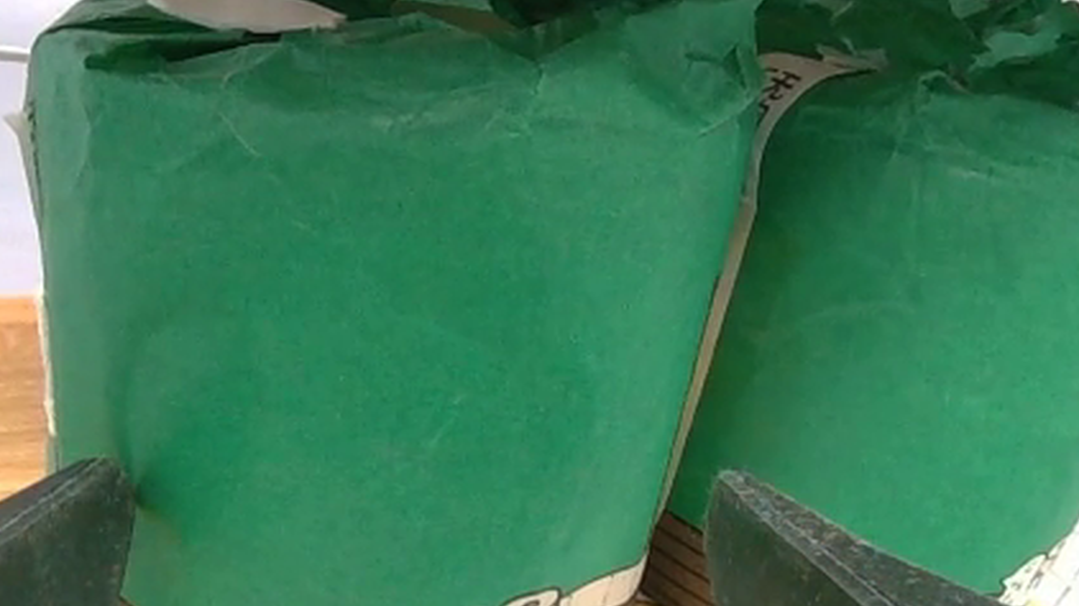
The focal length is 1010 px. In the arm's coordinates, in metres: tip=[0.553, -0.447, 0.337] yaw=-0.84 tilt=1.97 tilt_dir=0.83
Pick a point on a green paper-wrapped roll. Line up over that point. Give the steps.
Green paper-wrapped roll: at (387, 167)
Where the gripper would land: (411, 498)
Offset right in the image ~ -0.012 m
Offset up in the image ~ -0.006 m (as if seen from straight overhead; perspective puts the point's pixel above the landing spot)
Image right, in the arm's axes = (cos(yaw), sin(yaw)) = (cos(-0.84), sin(-0.84)) = (0.667, -0.745)
Image up, in the arm's axes = (-sin(yaw), cos(yaw)) = (0.745, 0.667)
Move = offset right * image right + offset up * image up = -0.012 * (0.667, -0.745) + (-0.006) * (0.745, 0.667) = (-0.012, 0.005) m
New position = tip + move = (0.553, -0.447) + (-0.012, 0.005) = (0.541, -0.442) m
Length of the move = sqrt((-0.012)**2 + 0.005**2) = 0.013 m
Lined up before the move (within 0.02 m)? 0.013 < 0.02, so yes
